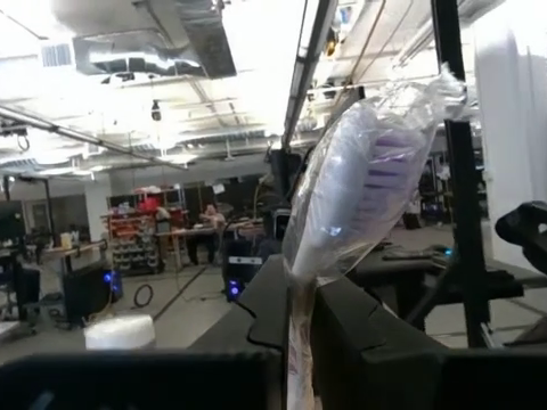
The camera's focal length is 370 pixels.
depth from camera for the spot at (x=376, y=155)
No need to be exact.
3 inches.
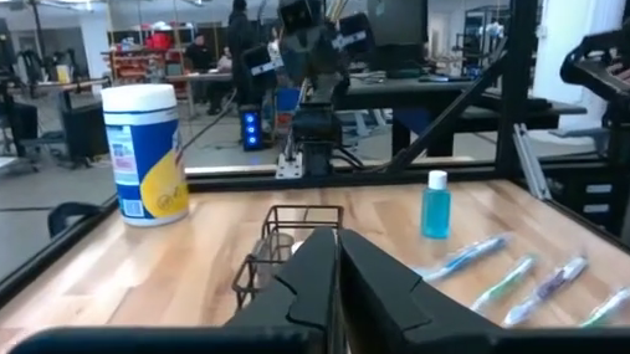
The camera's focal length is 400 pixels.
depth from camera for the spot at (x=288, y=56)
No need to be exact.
22 inches.
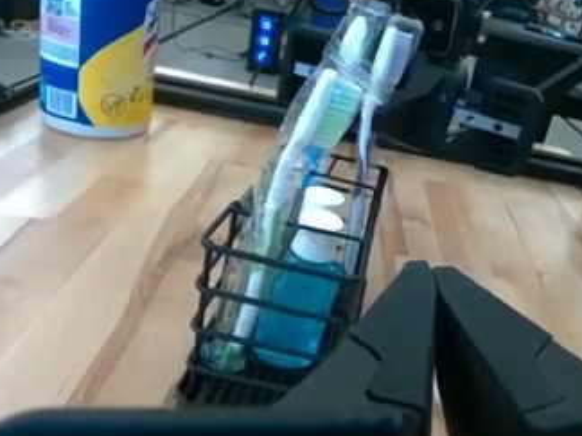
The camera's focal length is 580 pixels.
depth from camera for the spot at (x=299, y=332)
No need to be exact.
12 inches.
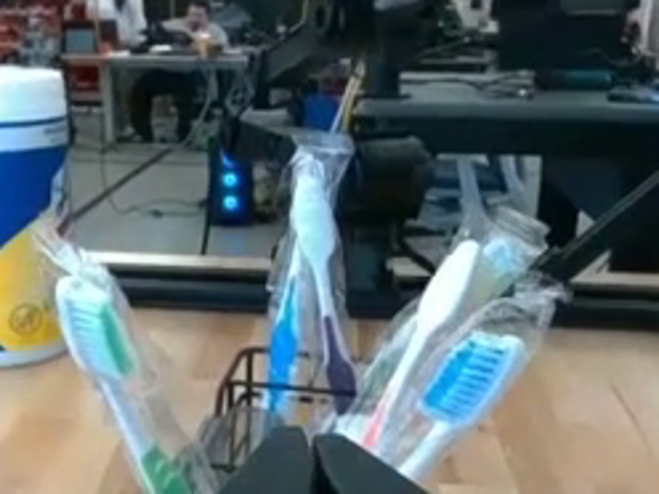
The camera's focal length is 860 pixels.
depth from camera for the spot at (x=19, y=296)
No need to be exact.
25 inches.
